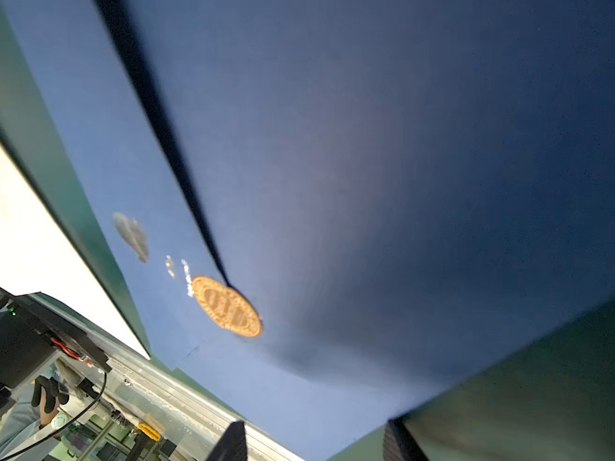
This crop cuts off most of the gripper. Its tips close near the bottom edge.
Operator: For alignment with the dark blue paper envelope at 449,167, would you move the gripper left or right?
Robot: Right
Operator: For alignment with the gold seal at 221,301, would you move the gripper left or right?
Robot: Left
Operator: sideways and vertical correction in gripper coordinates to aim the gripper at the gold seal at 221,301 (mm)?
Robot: Left: 29 millimetres, up: 32 millimetres
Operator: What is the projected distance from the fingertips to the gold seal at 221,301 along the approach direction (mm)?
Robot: 24 millimetres
